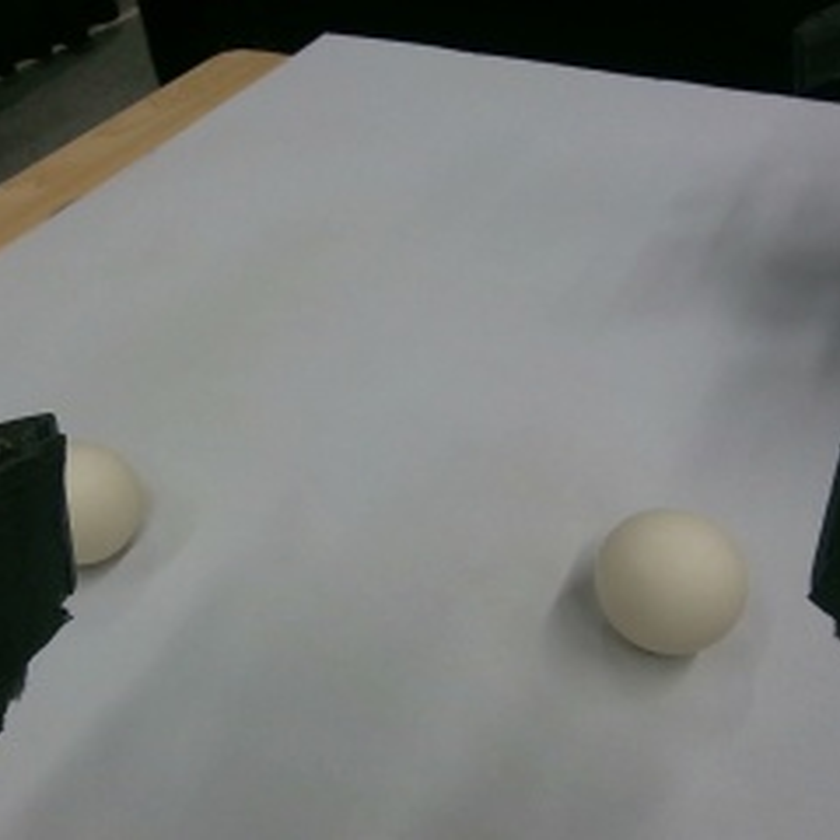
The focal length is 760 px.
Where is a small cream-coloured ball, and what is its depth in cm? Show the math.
Position in the image: (106, 491)
Edges: (103, 449), (103, 558)
Size in pixels = 558 - 449 = 109 px
Physical size ≈ 3.5 cm
Depth = focal length * physical size / size in pixels = 760 * 3.5 / 109 = 24.4 cm
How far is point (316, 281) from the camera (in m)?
0.359
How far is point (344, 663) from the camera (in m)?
0.224
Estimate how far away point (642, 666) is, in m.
0.217
